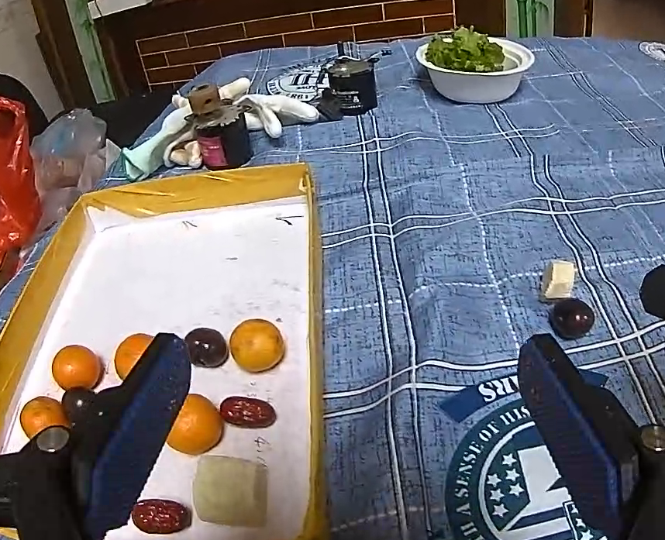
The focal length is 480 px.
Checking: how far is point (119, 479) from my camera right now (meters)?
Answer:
0.076 m.
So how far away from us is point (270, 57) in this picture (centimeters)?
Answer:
74.4 cm.
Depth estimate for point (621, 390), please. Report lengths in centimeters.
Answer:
24.3 cm.
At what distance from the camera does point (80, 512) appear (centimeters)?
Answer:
6.3 cm.
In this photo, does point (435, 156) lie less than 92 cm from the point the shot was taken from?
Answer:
Yes.
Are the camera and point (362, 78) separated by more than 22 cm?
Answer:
Yes.
